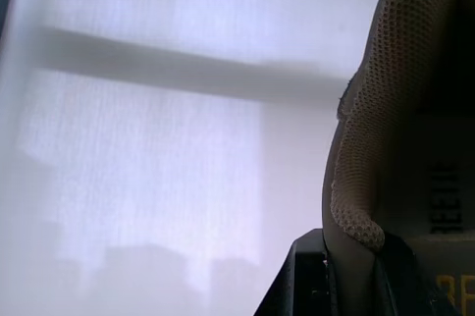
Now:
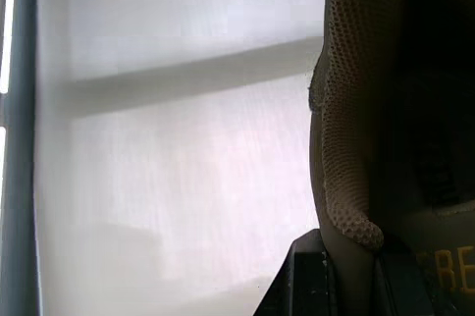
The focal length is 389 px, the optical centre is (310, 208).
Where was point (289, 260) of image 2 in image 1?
on the gripper
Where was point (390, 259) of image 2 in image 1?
on the gripper
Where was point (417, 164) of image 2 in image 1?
moved
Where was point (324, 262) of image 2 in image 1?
on the gripper
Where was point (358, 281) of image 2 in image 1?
on the gripper
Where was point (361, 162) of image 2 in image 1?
on the gripper
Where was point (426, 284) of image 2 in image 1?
on the gripper
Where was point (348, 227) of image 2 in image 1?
moved
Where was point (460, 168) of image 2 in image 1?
moved
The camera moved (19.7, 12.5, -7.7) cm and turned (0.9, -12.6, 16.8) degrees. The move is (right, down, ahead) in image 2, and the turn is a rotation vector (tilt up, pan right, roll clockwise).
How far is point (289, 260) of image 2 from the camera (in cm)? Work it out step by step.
Match in image 1: it moves with the camera, so can't triangulate
Depth by eye ≈ 7.3 cm
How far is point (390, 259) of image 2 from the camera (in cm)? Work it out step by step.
Match in image 1: it moves with the camera, so can't triangulate
Depth by eye ≈ 7.8 cm
